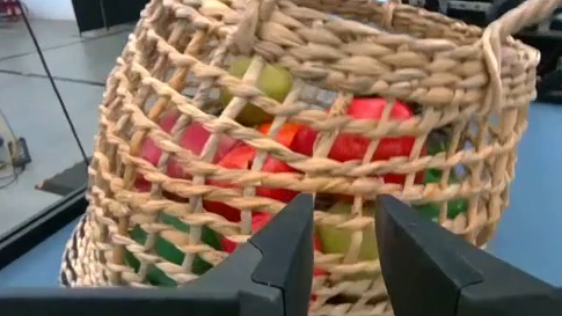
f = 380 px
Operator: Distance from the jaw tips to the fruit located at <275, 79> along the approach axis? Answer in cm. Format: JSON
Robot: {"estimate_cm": 7.9}
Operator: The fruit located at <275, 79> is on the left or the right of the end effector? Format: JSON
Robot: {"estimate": "left"}
